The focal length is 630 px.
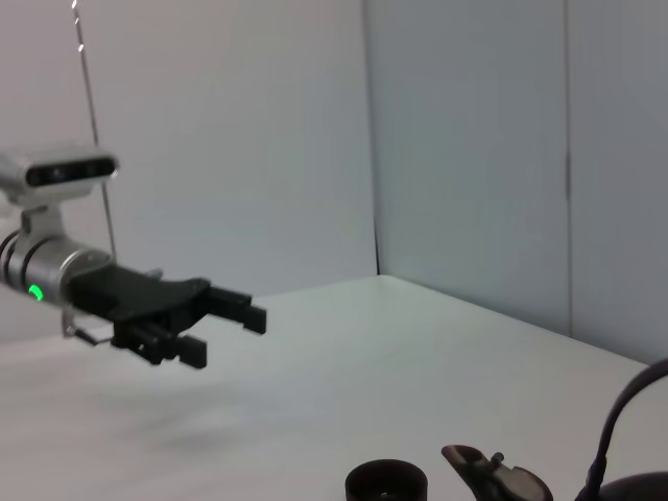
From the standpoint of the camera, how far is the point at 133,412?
585mm

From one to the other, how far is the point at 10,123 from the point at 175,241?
0.242 meters

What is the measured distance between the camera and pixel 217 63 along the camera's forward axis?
2.786 ft

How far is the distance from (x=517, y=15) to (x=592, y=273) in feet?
0.956

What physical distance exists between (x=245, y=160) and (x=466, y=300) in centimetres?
36.2

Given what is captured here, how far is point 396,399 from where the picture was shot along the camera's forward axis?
57.7 centimetres

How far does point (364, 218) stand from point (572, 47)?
431mm

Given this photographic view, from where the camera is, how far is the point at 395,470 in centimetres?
41.5

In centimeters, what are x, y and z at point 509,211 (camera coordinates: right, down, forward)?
(20.2, -4.8, 75.8)

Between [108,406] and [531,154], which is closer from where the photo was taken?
[108,406]

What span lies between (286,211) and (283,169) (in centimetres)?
6.1

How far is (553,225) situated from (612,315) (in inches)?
4.51

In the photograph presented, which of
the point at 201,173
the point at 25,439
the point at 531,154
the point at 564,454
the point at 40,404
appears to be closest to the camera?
the point at 564,454

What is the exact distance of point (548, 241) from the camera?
2.348 ft

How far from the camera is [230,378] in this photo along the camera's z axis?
2.120 ft

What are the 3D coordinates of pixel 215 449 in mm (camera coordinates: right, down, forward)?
(-100, 158, 508)

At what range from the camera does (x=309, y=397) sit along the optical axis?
593 millimetres

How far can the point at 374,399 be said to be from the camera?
0.580 metres

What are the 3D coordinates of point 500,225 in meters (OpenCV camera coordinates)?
(0.195, -0.031, 0.775)

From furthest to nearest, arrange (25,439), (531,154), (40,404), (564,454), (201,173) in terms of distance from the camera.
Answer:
(201,173) > (531,154) > (40,404) > (25,439) > (564,454)

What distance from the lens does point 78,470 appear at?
0.491 meters

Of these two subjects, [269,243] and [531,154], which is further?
[269,243]

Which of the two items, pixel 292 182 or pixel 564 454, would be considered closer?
pixel 564 454
